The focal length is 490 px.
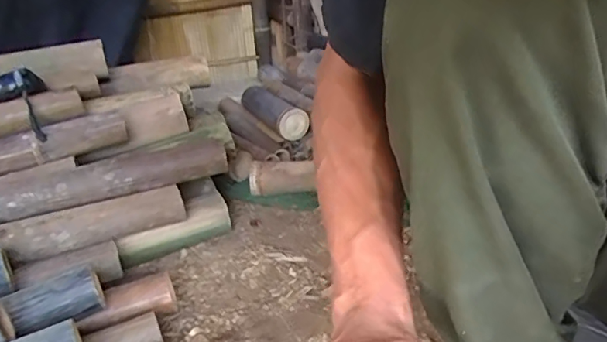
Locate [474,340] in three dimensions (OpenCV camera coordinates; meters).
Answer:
(0.104, 0.104, 0.301)

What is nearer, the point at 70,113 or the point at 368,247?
the point at 368,247

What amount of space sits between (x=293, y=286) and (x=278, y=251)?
0.305 ft

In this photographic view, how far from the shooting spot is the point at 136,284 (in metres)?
0.638

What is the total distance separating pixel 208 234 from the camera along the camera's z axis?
84.1 centimetres

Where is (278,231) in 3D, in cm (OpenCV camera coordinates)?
(-4.5, 10.9, 88.4)

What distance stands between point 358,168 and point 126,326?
14.45 inches

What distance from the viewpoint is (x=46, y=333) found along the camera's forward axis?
485 millimetres

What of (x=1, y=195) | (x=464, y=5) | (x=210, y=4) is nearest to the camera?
(x=464, y=5)

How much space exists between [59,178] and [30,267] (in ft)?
0.424

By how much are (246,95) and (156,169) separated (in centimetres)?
61.7

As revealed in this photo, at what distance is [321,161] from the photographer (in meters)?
0.398

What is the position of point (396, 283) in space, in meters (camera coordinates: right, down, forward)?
(0.060, 0.073, 0.318)

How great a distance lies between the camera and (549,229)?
0.875ft

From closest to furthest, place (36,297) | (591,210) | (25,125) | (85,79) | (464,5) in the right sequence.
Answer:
(464,5), (591,210), (36,297), (25,125), (85,79)

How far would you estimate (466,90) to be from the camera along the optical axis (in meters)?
0.221

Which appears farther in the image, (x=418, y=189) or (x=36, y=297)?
(x=36, y=297)

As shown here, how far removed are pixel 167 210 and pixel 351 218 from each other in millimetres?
460

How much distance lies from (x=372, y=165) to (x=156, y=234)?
499 millimetres

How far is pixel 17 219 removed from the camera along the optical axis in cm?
68.4

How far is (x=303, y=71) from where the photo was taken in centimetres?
141.9

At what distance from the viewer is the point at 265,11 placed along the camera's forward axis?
2.191m

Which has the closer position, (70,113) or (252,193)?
(70,113)
